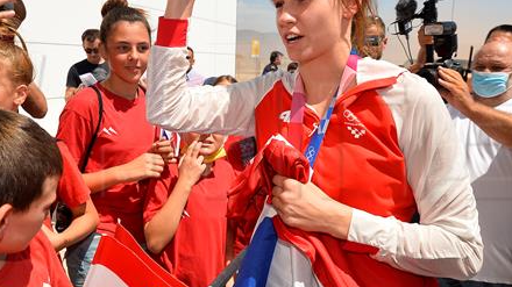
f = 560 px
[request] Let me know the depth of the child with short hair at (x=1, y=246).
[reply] 100.0 cm
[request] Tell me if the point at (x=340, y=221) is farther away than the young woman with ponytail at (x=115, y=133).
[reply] no
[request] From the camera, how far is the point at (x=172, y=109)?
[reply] 109.1 cm
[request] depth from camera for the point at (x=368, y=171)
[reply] 100.6 cm
